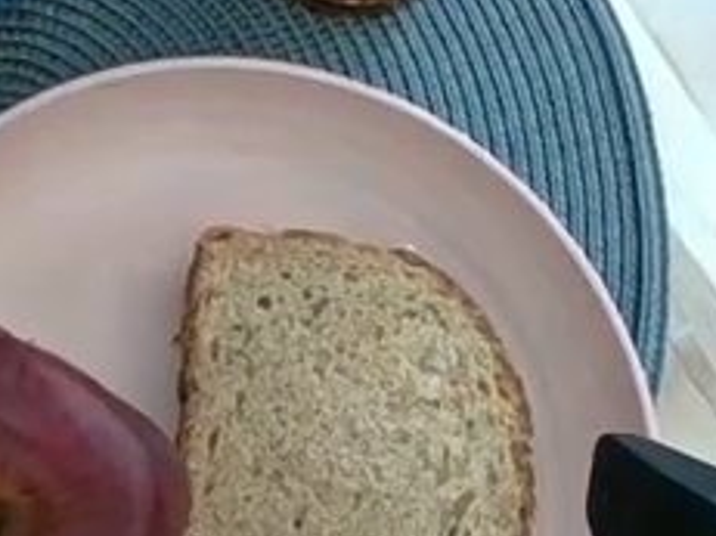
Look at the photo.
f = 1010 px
- Tell me the distance between the red apple near (23, 512) and the surface at (13, 144).
(a) 8.0 in
(b) 4.2 in
- b
- The toast slice near (345, 450) is how far from the camera?
(a) 9.2 in
(b) 5.0 in
- a
- If I'm looking through this camera, how far away is the surface at (218, 456)?
(a) 4.4 in
(b) 8.9 in
- b
- Work out how far the red apple near (23, 512) is from the camera's viewpoint.
(a) 6.2 in
(b) 12.9 in
- a
- Under 6.9 in from the camera, the surface at (702, 4)?
(a) No
(b) Yes
- a
- What's the camera depth reading for the surface at (395, 308)?
(a) 9.8 in
(b) 5.1 in
- a
- how far the toast slice near (345, 450) from the surface at (702, 4)
(a) 7.8 in
(b) 11.9 in
- a
- How far away does the surface at (553, 422) sit from the point where this was shot?
(a) 18.2 in
(b) 33.7 in
(c) 9.9 in
- c
